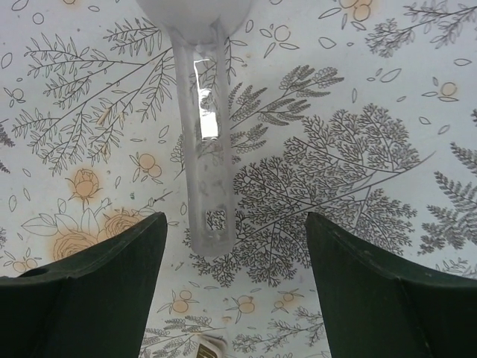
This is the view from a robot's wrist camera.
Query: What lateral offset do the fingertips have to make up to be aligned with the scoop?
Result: That's 2.0 cm to the left.
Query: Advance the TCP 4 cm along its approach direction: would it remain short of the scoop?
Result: Yep
